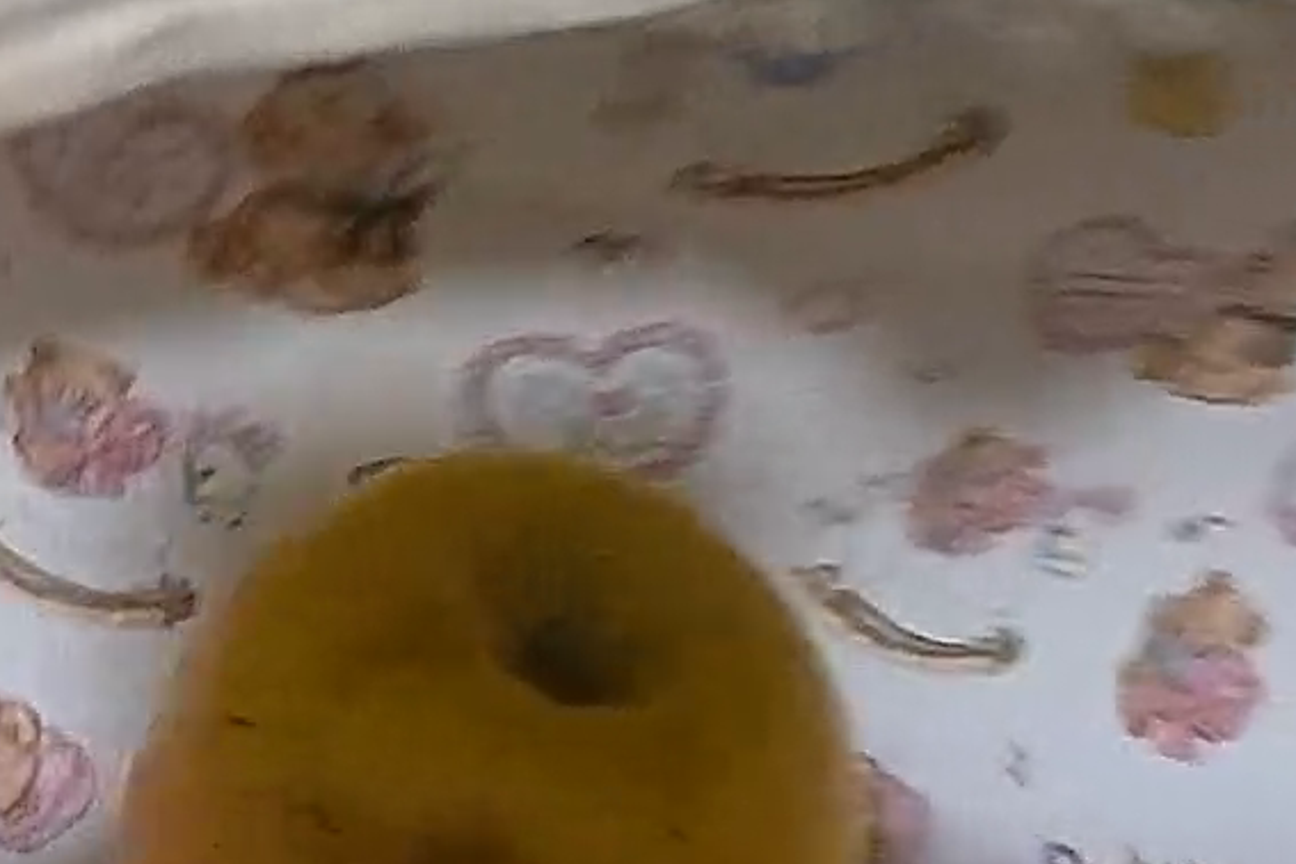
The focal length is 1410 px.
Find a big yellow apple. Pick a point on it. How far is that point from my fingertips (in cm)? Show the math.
Where the fingertips would meet: at (538, 849), depth ~ 13.1 cm
Big yellow apple: at (494, 821), depth ~ 12.6 cm
Forward = object depth - fingertip depth = 12.6 - 13.1 = -0.5 cm
Right of the fingertips ~ -0.4 cm
Down from the fingertips ~ -0.4 cm
Total distance = sqrt(forward**2 + right**2 + down**2) = sqrt((-0.5)**2 + (-0.4)**2 + (-0.4)**2) = 0.8 cm
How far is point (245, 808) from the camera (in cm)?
13.2
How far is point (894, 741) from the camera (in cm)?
22.0
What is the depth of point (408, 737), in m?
0.130
